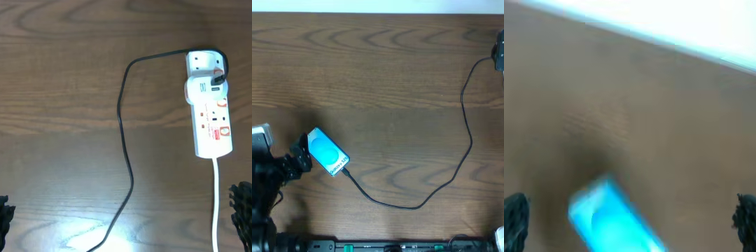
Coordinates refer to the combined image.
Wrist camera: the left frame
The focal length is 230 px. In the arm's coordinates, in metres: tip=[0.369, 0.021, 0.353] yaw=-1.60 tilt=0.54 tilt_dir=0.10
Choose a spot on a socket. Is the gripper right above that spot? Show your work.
Socket: pixel (212, 111)
Where the gripper would land: (126, 162)
Offset right in the image ≈ 0.160 m
Offset up in the image ≈ 0.097 m
Image right, in the arm's axes = (cos(yaw), sin(yaw)) = (cos(-1.60), sin(-1.60)) = (-0.029, -1.000)
Image up, in the arm's axes = (-sin(yaw), cos(yaw)) = (1.000, -0.029)
Move = offset right × image right + offset up × image up = 0.160 × (-0.029, -1.000) + 0.097 × (1.000, -0.029) = (0.092, -0.163) m
New position = tip + move = (0.369, 0.021) + (0.092, -0.163) = (0.461, -0.142) m
Length of the move = √(0.092² + (-0.163)²) = 0.187 m
Lined up (within 0.02 m)? 0.187 ≥ 0.02, so no
